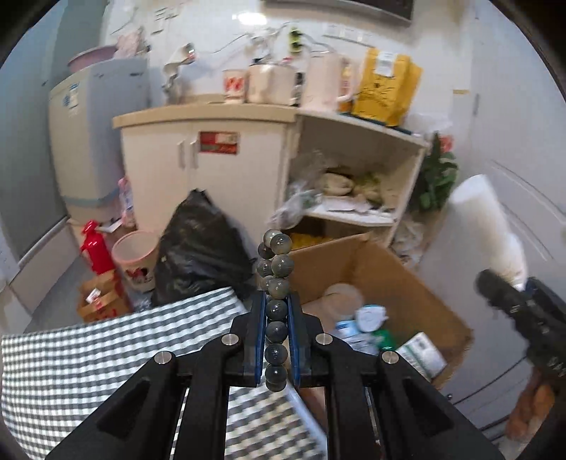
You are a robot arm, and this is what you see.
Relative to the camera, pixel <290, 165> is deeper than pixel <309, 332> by 62.9 cm.
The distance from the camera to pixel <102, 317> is 57.5 cm.
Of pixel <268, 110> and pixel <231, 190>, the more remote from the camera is pixel <231, 190>.
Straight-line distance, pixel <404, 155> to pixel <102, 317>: 134.2 cm.
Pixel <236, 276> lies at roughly 79.1 cm from the camera.
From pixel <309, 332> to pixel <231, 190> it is 73.4 cm.
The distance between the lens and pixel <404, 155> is 74.3 cm.
